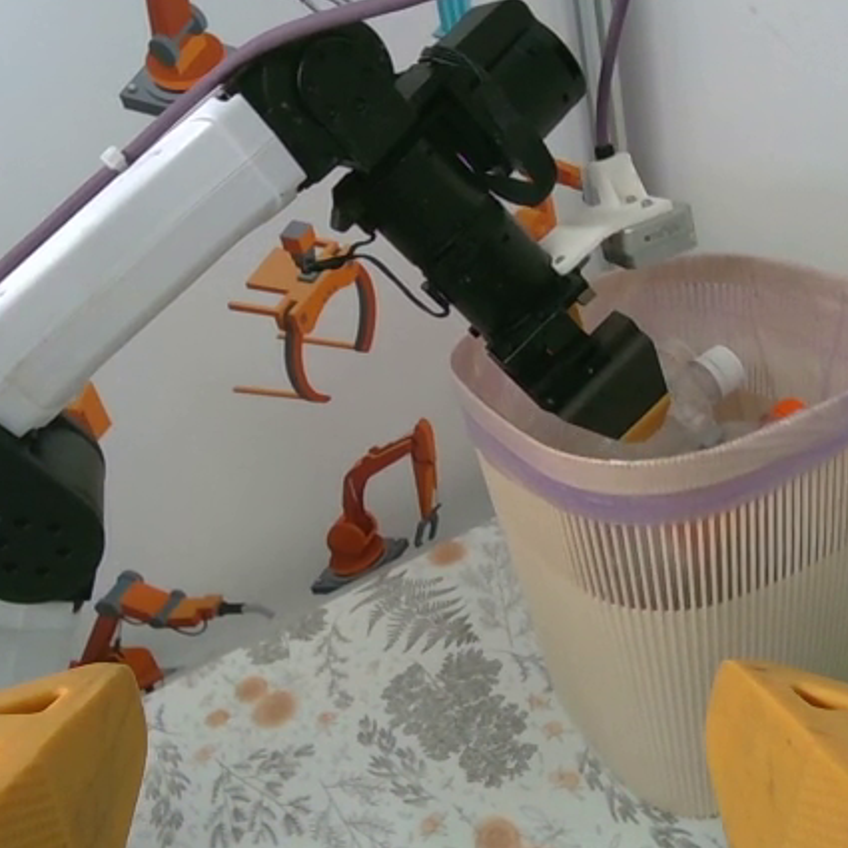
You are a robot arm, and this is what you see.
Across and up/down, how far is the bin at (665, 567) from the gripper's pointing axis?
It's 5.0 inches right and 7.1 inches down.
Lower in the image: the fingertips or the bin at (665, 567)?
In the image, the fingertips appear lower than the bin at (665, 567).
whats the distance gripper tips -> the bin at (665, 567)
The gap is 13.5 inches.
